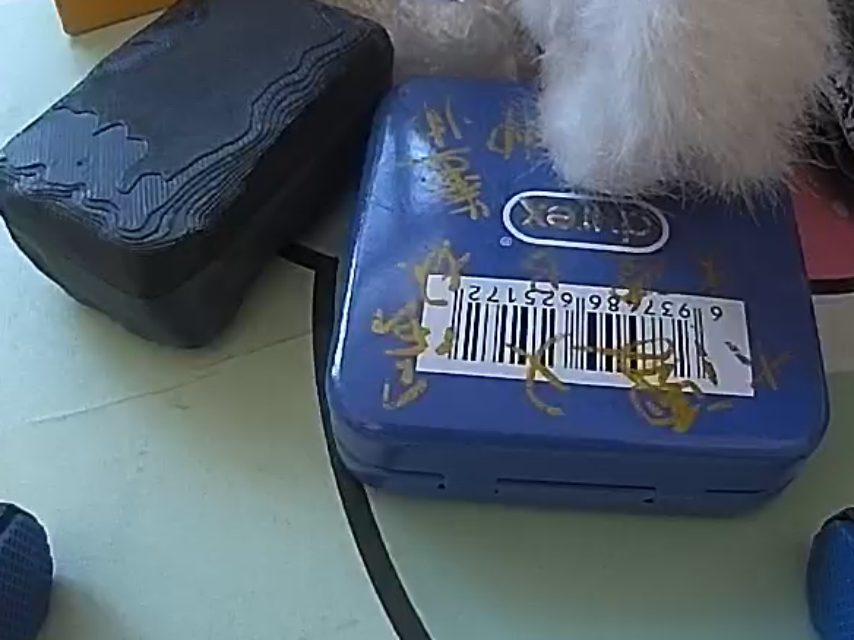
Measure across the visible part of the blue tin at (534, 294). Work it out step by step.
Actual size ≈ 6.2 cm
Endpoints: (345, 276), (815, 323)
Size in pixels = sqrt((815 - 345)^2 + (323 - 276)^2) = 472 px
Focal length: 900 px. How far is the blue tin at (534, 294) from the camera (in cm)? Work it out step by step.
Depth = focal length * actual size / size in pixels = 900 * 6.2 / 472 = 11.8 cm
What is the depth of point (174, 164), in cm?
12.1
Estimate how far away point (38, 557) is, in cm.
10.7
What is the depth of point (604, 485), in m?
0.11
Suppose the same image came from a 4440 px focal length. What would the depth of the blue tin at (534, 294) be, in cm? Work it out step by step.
Depth = focal length * actual size / size in pixels = 4440 * 6.2 / 472 = 58.3 cm
